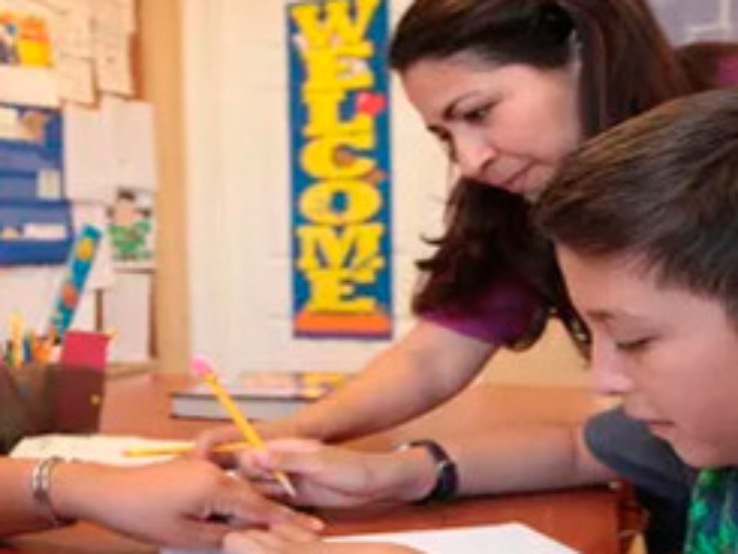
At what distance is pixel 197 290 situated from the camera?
10.2 feet

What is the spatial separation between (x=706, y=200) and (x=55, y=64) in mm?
2162

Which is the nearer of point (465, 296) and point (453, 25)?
point (453, 25)

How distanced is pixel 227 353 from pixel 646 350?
2.48m

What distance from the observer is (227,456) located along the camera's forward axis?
3.18 ft

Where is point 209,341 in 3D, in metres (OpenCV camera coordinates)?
(-0.52, 0.21, 3.10)

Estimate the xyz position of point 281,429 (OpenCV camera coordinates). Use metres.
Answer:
(-0.11, 0.19, 1.20)

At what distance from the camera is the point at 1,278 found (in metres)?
2.31

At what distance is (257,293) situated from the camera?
10.1 feet

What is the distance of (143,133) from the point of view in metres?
2.87

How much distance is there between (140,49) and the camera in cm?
288

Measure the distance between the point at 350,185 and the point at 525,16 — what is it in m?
1.82

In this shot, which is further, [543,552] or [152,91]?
[152,91]

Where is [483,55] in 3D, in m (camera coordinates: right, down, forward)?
(0.12, -0.24, 1.16)

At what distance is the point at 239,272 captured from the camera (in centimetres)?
308

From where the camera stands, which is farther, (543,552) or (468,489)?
(468,489)

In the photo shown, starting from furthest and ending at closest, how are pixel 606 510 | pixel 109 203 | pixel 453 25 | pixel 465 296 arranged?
1. pixel 109 203
2. pixel 465 296
3. pixel 453 25
4. pixel 606 510

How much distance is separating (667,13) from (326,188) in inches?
38.9

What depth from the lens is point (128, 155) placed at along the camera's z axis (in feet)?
9.17

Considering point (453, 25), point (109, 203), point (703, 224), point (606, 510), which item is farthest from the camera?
point (109, 203)

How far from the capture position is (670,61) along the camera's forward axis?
1.14 m

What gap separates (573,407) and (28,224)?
4.75ft

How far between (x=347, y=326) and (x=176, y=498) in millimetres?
2214
